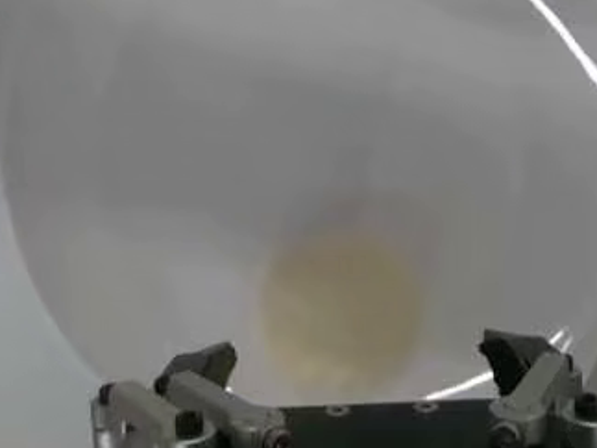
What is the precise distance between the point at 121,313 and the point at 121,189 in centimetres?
6.1

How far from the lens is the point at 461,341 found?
322 mm

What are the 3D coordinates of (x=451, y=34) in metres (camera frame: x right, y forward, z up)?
(0.080, 0.312, 0.099)

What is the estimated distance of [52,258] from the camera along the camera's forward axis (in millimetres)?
298

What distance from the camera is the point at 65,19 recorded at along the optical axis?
0.938 ft

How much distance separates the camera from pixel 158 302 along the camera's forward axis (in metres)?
0.306

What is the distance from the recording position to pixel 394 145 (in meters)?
0.315

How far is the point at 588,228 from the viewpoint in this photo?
32.5 centimetres

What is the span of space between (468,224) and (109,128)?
188 mm

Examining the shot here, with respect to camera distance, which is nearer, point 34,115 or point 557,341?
point 34,115

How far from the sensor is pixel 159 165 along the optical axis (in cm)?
30.1

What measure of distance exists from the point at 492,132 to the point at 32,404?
10.57 inches

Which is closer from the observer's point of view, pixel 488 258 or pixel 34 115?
pixel 34 115

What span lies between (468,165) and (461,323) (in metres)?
0.083

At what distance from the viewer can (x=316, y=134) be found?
0.311 meters

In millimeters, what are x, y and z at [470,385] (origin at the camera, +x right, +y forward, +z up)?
(92, 323, -86)

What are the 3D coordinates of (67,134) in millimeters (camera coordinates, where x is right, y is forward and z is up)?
(-109, 292, 42)

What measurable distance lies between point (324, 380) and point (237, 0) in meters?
0.195

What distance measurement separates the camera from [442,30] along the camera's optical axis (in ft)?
1.023

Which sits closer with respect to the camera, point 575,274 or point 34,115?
point 34,115

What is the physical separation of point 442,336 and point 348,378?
0.055 meters
